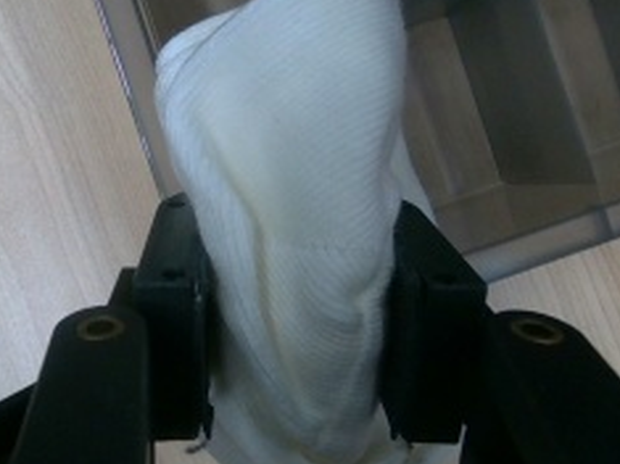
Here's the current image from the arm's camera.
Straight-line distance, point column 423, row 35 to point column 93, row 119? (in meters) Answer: 0.131m
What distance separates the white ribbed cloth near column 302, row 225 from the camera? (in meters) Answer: 0.082m
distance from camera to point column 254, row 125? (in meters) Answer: 0.081m
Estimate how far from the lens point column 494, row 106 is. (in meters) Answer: 0.224m
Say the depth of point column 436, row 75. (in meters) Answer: 0.230m
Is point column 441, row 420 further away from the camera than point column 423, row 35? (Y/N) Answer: N
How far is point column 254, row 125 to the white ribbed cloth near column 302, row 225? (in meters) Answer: 0.016m
